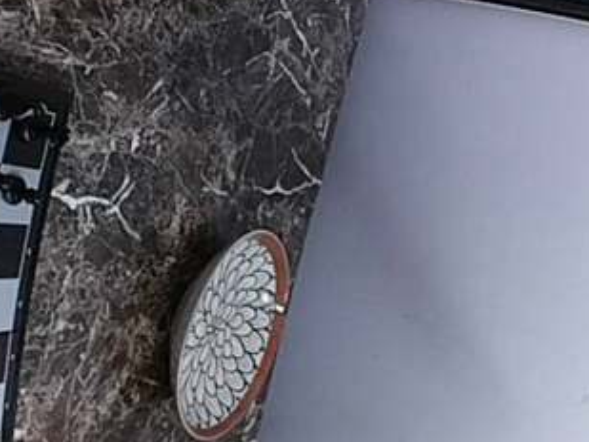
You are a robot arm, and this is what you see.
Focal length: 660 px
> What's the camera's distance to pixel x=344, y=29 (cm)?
around 76.6 centimeters
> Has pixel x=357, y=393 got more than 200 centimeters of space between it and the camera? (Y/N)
N
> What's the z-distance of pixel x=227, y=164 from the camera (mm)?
around 590 millimeters
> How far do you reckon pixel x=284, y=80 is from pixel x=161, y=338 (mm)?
around 282 millimeters
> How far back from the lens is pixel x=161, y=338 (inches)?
around 21.8 inches
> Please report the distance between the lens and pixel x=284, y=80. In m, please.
around 0.653 meters
